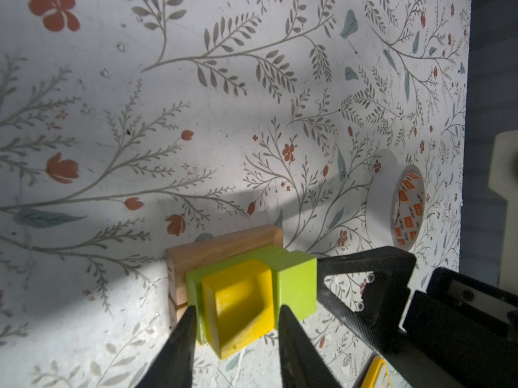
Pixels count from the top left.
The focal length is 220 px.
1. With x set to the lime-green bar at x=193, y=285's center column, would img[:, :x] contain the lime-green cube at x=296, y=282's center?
no
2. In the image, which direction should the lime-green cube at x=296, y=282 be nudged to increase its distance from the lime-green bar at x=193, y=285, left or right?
right
